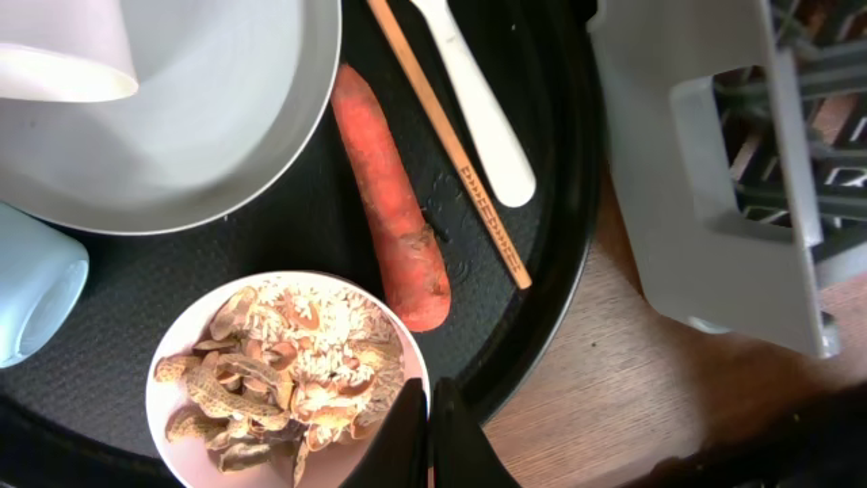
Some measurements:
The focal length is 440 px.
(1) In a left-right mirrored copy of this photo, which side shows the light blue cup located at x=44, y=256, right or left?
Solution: right
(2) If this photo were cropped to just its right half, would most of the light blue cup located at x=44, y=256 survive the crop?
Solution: no
